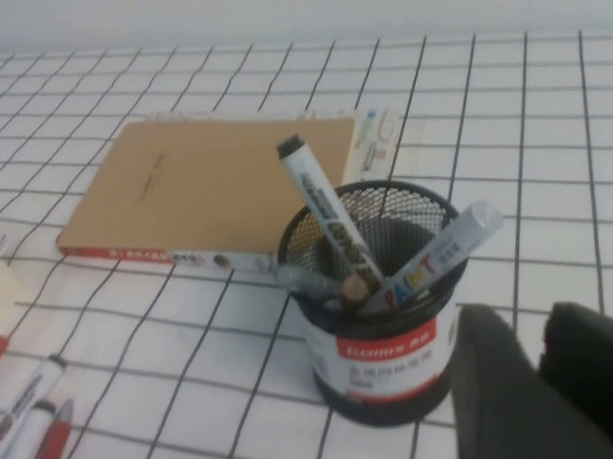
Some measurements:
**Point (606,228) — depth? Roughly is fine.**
15 inches.

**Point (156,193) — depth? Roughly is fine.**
18 inches.

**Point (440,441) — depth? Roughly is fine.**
12 inches.

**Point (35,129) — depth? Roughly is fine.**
25 inches.

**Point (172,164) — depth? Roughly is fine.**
19 inches.

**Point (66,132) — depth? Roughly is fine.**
24 inches.

